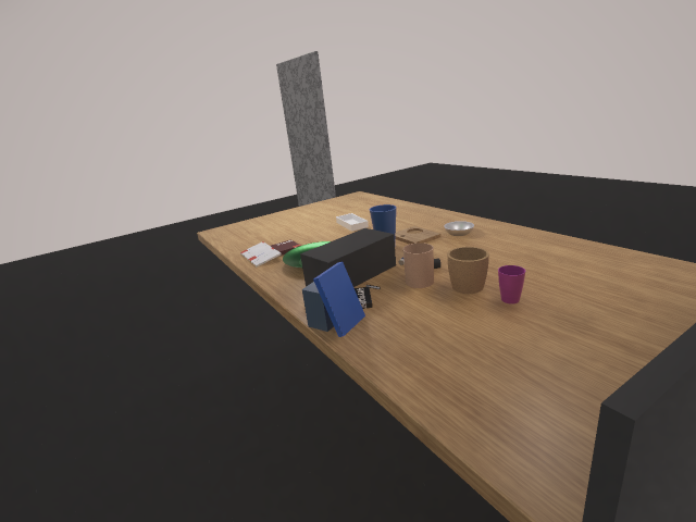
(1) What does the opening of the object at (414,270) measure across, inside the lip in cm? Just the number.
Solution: 5.9
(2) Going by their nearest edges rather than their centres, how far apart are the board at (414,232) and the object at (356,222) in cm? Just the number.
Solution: 12.9
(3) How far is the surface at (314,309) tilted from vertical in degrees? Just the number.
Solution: 0
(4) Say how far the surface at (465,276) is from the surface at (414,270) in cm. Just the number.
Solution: 10.3
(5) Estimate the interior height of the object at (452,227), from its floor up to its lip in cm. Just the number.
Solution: 1.8
